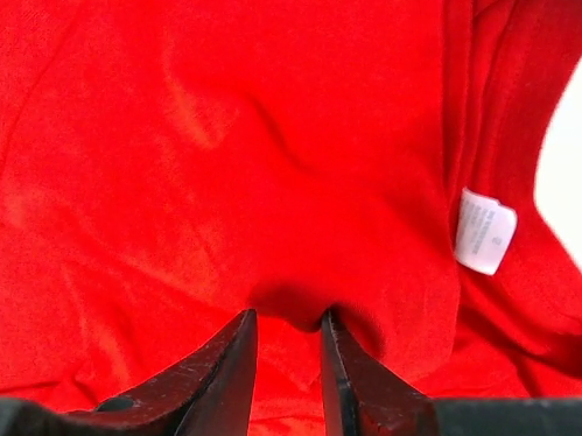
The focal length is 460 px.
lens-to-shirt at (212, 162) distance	16.1 cm
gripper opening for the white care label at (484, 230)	1.9 cm
